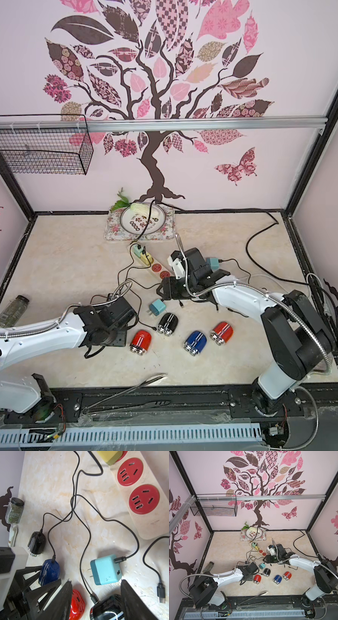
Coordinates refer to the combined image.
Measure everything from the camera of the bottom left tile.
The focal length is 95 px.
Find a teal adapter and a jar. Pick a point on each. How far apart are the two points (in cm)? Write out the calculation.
Teal adapter: at (106, 569), depth ~ 15.9 cm
Jar: at (14, 512), depth ~ 41.1 cm
Offset in the image plane ~ 39.7 cm
Depth offset = 41.1 - 15.9 = 25.2 cm
Total distance = sqrt(offset in the image plane**2 + depth offset**2) = sqrt(39.7**2 + 25.2**2) = 47.0 cm
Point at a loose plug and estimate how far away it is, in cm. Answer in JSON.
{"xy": [160, 591], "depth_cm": 13.3}
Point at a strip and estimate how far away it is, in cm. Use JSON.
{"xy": [154, 521], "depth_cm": 12.0}
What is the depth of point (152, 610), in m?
0.142
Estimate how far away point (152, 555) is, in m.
0.145
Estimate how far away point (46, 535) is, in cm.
31.2
